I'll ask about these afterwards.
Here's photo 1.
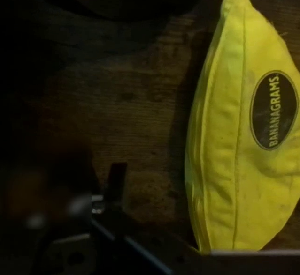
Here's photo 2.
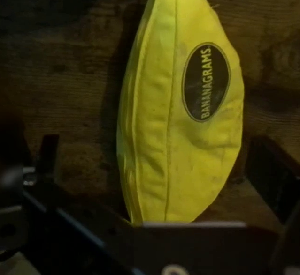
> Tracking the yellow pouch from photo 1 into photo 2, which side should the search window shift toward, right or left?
Left
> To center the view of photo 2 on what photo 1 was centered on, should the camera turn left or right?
Left
